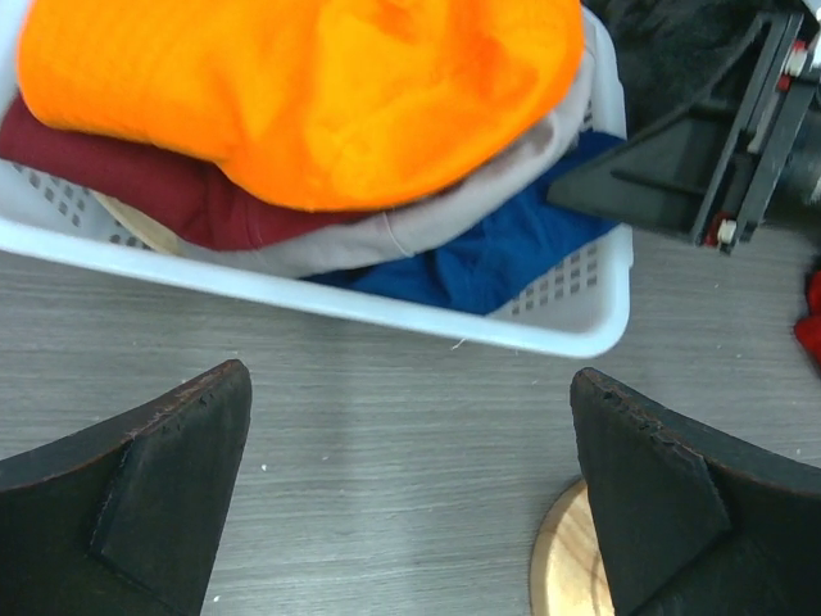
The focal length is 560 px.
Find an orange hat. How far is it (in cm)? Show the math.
Pixel: (347, 99)
Edge pixels: (27, 105), (554, 105)
Apparent size = 554 - 27 = 527 px
Actual size: about 21.6 cm
Depth = focal length * actual size / apparent size = 560 * 21.6 / 527 = 23.0 cm
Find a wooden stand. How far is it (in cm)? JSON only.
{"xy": [570, 590], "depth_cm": 34.2}
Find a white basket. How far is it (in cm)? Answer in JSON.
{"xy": [550, 315], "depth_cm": 32.6}
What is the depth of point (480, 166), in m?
0.241
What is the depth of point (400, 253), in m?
0.261
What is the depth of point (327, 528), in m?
0.332
